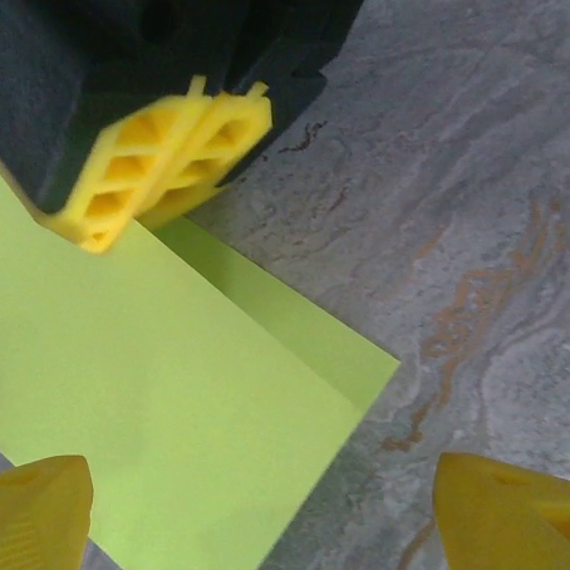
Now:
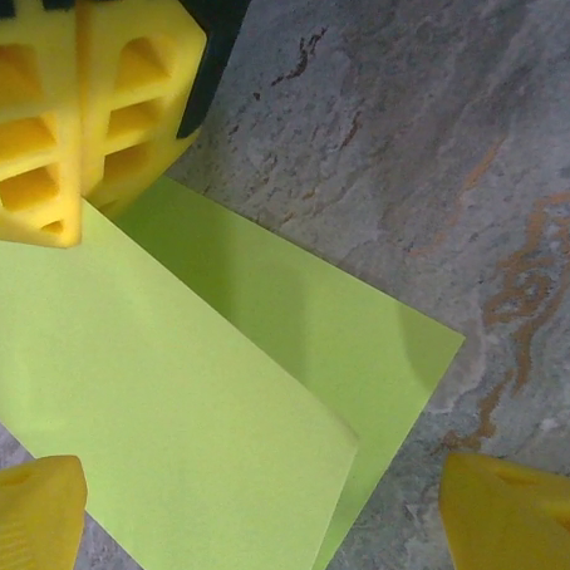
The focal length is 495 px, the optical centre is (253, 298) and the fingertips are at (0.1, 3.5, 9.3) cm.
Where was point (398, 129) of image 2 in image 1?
[373, 206]
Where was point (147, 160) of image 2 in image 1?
[185, 197]
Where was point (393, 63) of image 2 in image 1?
[375, 158]
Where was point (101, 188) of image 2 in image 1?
[148, 213]
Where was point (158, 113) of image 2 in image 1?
[213, 168]
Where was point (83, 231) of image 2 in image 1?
[117, 243]
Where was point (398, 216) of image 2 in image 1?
[367, 269]
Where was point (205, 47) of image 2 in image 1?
[266, 132]
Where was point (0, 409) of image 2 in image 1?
out of view
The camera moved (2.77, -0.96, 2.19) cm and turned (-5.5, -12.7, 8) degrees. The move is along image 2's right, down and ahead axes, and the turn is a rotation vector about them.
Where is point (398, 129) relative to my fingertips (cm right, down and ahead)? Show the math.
In image 1: (373, 206)
Lens distortion: small
Without the rotation = (373, 206) rotated by (5.5, 12.7, -8) degrees = (483, 120)
Parallax in x = 483 - 398 = 85 px
Pixels from centre = 483 - 253 = 230 px
Depth = (focal length * move right - pixels from centre * move ahead) / parallax = (495 * 2.77 - 230 * 2.19) / 85 = (1371.15 - 503.7) / 85 = 867.45 / 85 = 10.2 cm
Right of the camera = (x - centre x) * depth / focal length = (398 - 253) * 10.2 / 495 = 3.0 cm
Down from the camera = (y - centre y) * depth / focal length = (129 - 298) * 10.2 / 495 = -3.5 cm
Offset = (right, down, depth) - fingertips = (3.0, -3.5, 10.2) - (0.1, 3.5, 9.3) = (2.9, -7.0, 0.9) cm
Would the fingertips close on that exact spot? no
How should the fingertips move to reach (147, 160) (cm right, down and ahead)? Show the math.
In image 1: (185, 197)
Lens distortion: small
Without the rotation = (185, 197) rotated by (5.5, 12.7, -8) degrees = (278, 150)
Parallax in x = 278 - 147 = 131 px
Pixels from centre = 278 - 253 = 25 px
Depth = (focal length * move right - pixels from centre * move ahead) / parallax = (495 * 2.77 - 25 * 2.19) / 131 = (1371.15 - 54.75) / 131 = 1316.4 / 131 = 10.0 cm
Right of the camera = (x - centre x) * depth / focal length = (147 - 253) * 10.0 / 495 = -2.1 cm
Down from the camera = (y - centre y) * depth / focal length = (160 - 298) * 10.0 / 495 = -2.8 cm
Offset = (right, down, depth) - fingertips = (-2.1, -2.8, 10.0) - (0.1, 3.5, 9.3) = (-2.2, -6.3, 0.7) cm
Would the fingertips close on that exact spot? no
